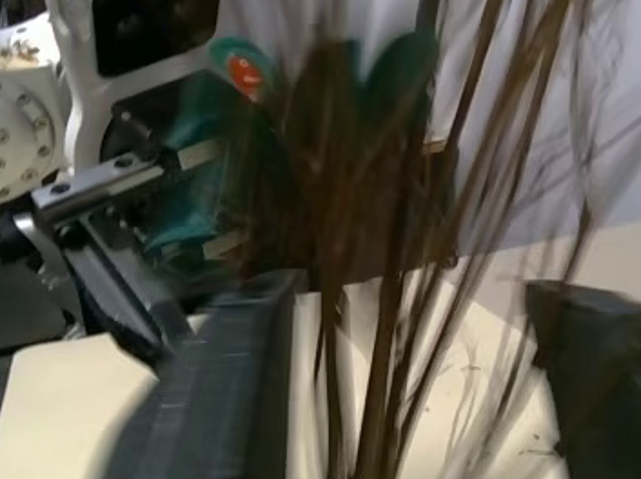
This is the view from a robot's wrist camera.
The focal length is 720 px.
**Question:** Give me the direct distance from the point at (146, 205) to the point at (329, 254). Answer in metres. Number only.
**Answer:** 0.122

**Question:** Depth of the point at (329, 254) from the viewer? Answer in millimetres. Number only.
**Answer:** 102

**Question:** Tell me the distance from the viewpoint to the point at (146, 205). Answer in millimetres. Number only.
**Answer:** 211

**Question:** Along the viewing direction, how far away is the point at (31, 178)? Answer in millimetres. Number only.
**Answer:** 274

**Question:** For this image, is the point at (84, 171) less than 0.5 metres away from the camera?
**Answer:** yes

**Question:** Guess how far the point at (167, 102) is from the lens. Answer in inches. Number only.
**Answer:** 8.7

